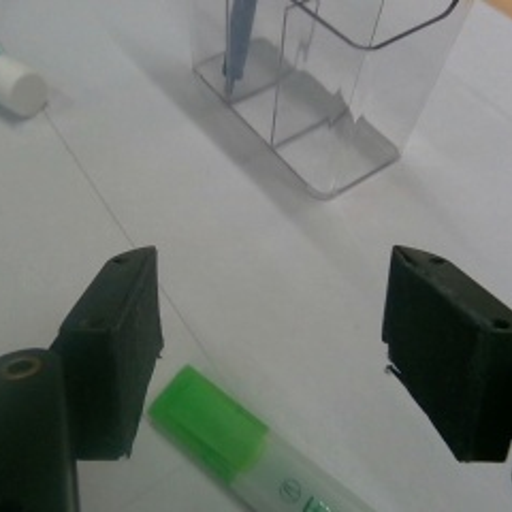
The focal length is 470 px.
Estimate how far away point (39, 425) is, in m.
0.056
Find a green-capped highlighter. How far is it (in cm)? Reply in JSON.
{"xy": [267, 474], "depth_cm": 15.6}
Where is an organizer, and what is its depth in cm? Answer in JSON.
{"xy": [321, 69], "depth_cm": 18.0}
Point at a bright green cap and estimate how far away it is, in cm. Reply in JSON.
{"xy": [197, 412], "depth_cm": 16.6}
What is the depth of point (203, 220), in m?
0.227
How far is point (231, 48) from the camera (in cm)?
23.0
